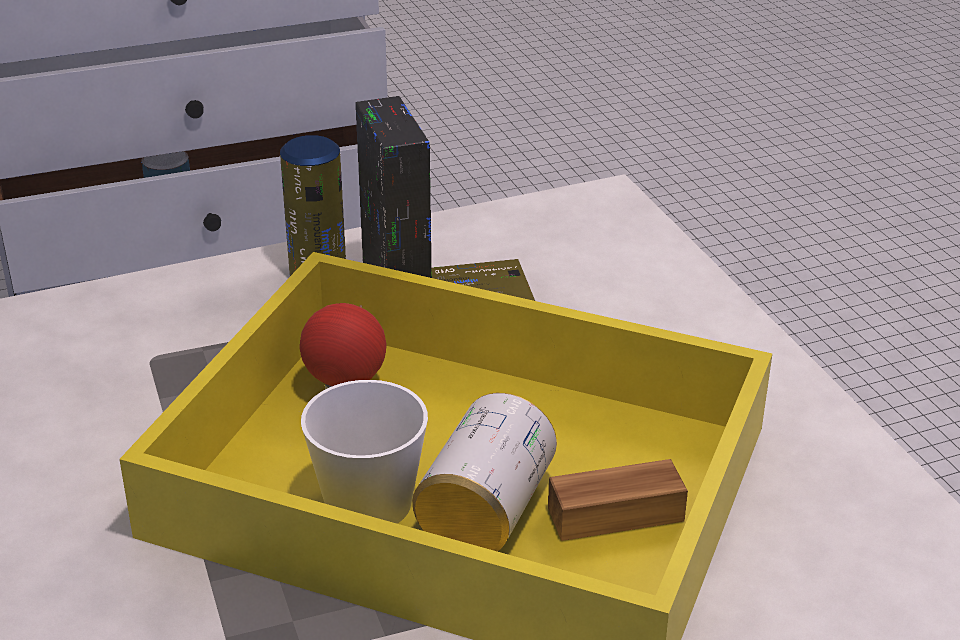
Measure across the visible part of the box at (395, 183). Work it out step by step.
Actual size ≈ 14.7 cm
Edge pixels: (391, 97), (399, 270)
Size in the image = √((399 − 391)² + (270 − 97)²) = 173 px
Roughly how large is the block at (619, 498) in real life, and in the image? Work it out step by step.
Actual size ≈ 10.1 cm
Edge pixels: (549, 509), (686, 488)
Size in the image = √((686 − 549)² + (509 − 488)²) = 139 px
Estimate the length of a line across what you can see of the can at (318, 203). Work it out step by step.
Actual size ≈ 5.2 cm
Edge pixels: (284, 206), (342, 202)
Size in the image = √((342 − 284)² + (206 − 202)²) = 58 px
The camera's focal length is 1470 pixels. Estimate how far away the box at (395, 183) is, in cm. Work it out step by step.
Depth = focal length × actual size ÷ size in the image = 1470 × 14.7 ÷ 173 = 124.9 cm
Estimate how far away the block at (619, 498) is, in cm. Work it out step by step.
Depth = focal length × actual size ÷ size in the image = 1470 × 10.1 ÷ 139 = 106.8 cm
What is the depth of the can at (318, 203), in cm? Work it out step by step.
Depth = focal length × actual size ÷ size in the image = 1470 × 5.2 ÷ 58 = 131.8 cm
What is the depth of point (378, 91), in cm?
231.5
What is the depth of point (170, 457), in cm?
108.2
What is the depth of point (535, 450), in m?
1.073
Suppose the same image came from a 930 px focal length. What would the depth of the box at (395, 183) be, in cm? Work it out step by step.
Depth = focal length × actual size ÷ size in the image = 930 × 14.7 ÷ 173 = 79.0 cm
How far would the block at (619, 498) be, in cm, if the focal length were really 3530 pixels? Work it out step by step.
Depth = focal length × actual size ÷ size in the image = 3530 × 10.1 ÷ 139 = 256.5 cm
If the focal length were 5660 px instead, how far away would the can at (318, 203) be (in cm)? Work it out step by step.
Depth = focal length × actual size ÷ size in the image = 5660 × 5.2 ÷ 58 = 507.4 cm
